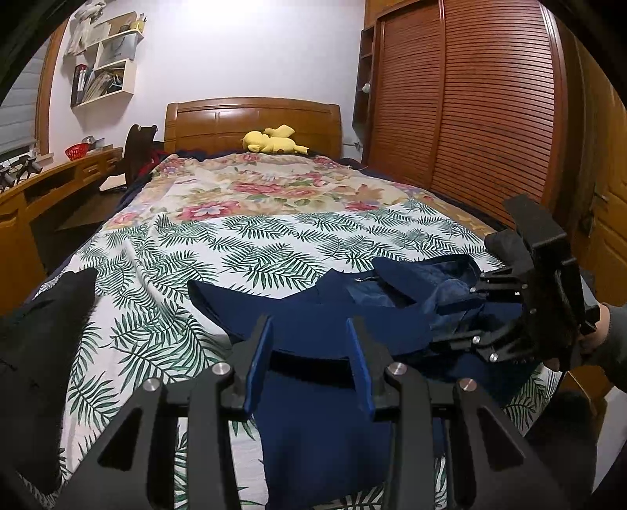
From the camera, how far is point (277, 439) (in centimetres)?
14.5

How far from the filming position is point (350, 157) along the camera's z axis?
7.035 feet

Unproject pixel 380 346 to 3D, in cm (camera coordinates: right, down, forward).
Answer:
(2.9, 3.5, 9.3)

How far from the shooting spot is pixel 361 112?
5.959 feet

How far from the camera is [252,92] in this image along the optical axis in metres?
1.57

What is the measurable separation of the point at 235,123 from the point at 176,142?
19.29 inches

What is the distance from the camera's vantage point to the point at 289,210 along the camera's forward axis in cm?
76.1

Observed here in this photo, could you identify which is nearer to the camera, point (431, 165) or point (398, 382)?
point (398, 382)

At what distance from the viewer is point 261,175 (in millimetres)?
1266

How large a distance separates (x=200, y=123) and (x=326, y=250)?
5.475 feet

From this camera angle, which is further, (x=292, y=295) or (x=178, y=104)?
(x=178, y=104)

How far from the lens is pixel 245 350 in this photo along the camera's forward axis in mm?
89

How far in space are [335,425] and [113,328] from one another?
314mm

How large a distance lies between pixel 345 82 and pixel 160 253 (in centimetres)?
215.3

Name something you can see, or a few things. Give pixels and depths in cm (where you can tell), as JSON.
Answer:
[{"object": "fern-print sheet", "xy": [255, 251], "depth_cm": 50.6}, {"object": "wardrobe", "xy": [470, 98], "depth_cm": 76.3}, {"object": "yellow plush toy", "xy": [272, 142], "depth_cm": 158.4}, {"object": "black garment", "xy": [35, 337]}, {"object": "floral blanket", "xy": [274, 184], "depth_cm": 107.8}, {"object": "navy blue jacket", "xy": [325, 314]}]

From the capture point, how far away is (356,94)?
180.2 centimetres

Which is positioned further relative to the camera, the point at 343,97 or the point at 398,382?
the point at 343,97

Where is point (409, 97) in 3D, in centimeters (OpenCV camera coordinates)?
(61.9, -103.7, 117.3)
